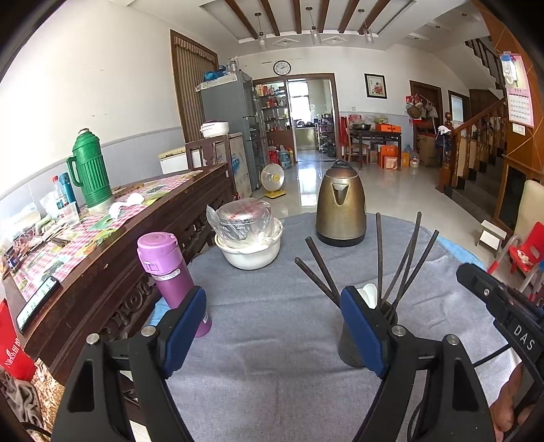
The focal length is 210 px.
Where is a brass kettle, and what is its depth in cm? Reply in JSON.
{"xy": [340, 207], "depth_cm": 52.7}
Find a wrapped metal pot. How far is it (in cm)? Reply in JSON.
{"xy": [250, 238], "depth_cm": 48.3}
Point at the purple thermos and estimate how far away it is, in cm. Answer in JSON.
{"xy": [170, 275], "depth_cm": 28.9}
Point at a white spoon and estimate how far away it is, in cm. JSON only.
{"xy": [369, 294], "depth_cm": 26.8}
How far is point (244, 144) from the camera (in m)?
2.61
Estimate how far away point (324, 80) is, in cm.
353.1
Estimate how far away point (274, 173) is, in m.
2.55
